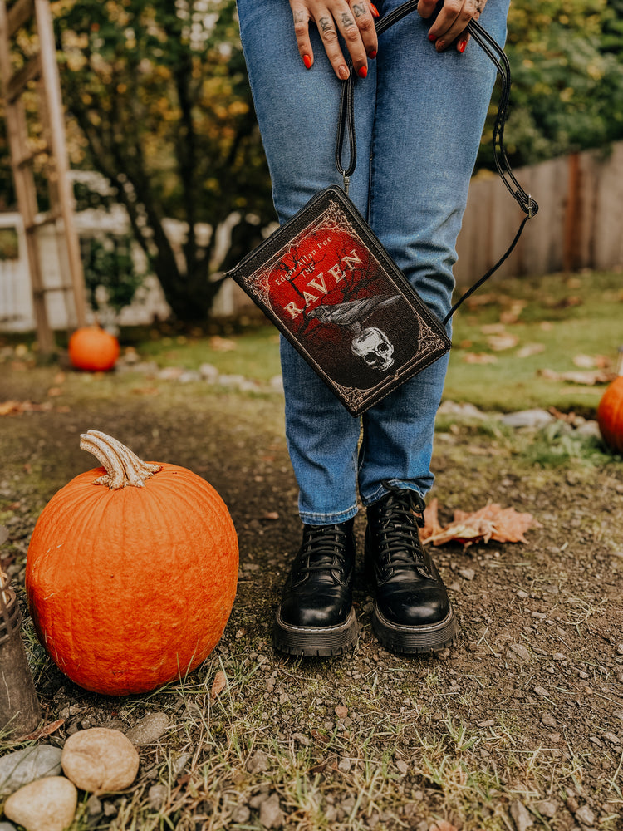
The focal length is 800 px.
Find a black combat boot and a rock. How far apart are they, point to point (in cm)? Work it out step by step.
Black combat boot: at (405, 578), depth ≈ 105.4 cm
Rock: at (100, 760), depth ≈ 81.8 cm
Difference in the image plane ≈ 36.6 cm
Depth difference = 105.4 − 81.8 = 23.6 cm
Distance = √(difference in the image plane² + depth difference²) = √(36.6² + 23.6²) = 43.5 cm
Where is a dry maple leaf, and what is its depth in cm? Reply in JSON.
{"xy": [478, 525], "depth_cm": 128.6}
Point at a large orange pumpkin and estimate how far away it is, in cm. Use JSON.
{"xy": [130, 572], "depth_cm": 89.9}
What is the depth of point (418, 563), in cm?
107.9
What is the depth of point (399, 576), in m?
1.059
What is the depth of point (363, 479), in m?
1.161
